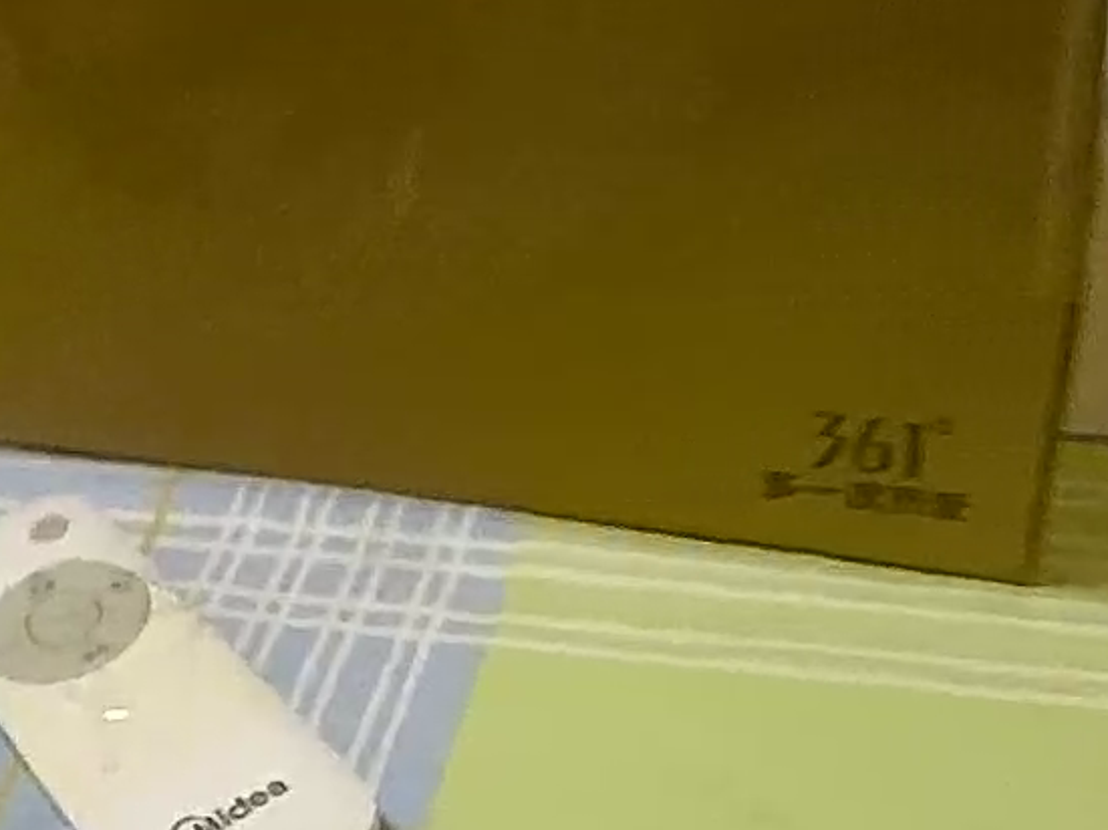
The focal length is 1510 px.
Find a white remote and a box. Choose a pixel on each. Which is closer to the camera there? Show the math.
White remote: pixel (150, 732), depth ≈ 24.1 cm
Box: pixel (563, 69), depth ≈ 21.6 cm
Compare the depths: 21.6 < 24.1
Closer: box
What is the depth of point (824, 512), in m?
0.27
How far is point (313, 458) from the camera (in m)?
0.30
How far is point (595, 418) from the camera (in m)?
0.27
